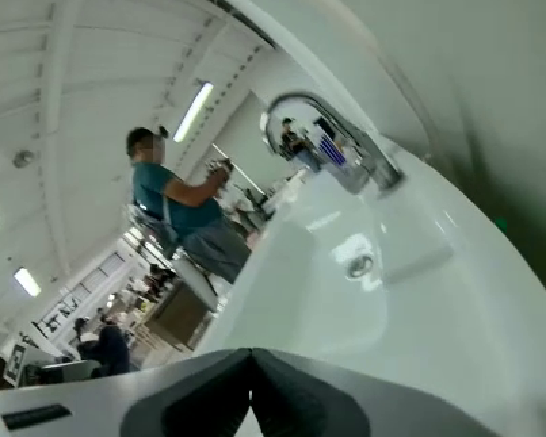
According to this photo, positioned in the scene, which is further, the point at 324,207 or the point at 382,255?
the point at 324,207

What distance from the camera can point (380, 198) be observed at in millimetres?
360

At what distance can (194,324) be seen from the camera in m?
2.644

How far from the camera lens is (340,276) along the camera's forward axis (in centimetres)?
51.1

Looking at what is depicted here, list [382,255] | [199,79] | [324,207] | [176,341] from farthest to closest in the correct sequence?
[199,79]
[176,341]
[324,207]
[382,255]

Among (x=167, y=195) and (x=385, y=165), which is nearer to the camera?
(x=385, y=165)

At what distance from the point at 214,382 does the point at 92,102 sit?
9.812ft

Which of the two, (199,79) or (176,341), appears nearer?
(176,341)

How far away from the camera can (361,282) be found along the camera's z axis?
44.0 centimetres

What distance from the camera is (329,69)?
54.0 centimetres

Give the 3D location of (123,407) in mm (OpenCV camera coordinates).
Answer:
(-44, 56, 35)

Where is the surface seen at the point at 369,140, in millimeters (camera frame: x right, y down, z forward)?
(176, -146, 358)

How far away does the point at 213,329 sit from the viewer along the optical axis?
0.419 m

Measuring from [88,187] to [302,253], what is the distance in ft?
12.188

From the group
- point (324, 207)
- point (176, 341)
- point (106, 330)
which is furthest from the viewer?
point (176, 341)

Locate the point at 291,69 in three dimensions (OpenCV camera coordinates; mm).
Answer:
(429, -2967, 3715)

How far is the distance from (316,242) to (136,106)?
322.9cm

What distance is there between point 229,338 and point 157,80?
341.4cm

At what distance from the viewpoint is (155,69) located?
2.215m

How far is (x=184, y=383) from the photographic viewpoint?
5.2 centimetres

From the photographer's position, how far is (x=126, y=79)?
1.927m

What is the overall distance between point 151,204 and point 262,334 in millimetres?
932

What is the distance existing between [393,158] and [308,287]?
1.299ft
